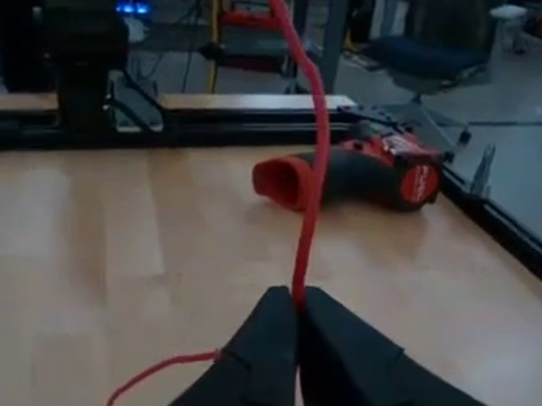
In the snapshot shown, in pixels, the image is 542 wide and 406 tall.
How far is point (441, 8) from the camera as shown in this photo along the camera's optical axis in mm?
2759

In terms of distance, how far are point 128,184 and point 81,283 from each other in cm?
15.1

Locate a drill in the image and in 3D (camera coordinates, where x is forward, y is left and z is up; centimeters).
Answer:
(352, 179), at (47.9, -7.6, 2.1)

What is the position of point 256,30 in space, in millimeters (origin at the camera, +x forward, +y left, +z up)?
(3401, 103, 1149)

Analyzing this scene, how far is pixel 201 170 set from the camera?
1.723 feet

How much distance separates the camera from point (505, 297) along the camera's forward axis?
39.7cm

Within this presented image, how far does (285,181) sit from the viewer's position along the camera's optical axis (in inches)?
18.56

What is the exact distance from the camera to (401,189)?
1.560ft

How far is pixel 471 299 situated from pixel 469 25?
2.596 metres

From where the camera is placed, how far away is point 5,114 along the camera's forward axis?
1.799ft

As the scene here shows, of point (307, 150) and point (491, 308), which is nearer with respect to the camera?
point (491, 308)

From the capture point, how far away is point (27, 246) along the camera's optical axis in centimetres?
37.8

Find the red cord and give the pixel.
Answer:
(323, 139)

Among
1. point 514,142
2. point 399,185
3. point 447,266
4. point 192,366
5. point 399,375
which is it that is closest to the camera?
point 399,375

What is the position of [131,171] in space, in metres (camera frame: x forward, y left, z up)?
(0.504, 0.141, 0.031)

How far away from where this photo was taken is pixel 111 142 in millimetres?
540

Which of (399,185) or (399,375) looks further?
(399,185)

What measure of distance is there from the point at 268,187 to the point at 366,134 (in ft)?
0.427
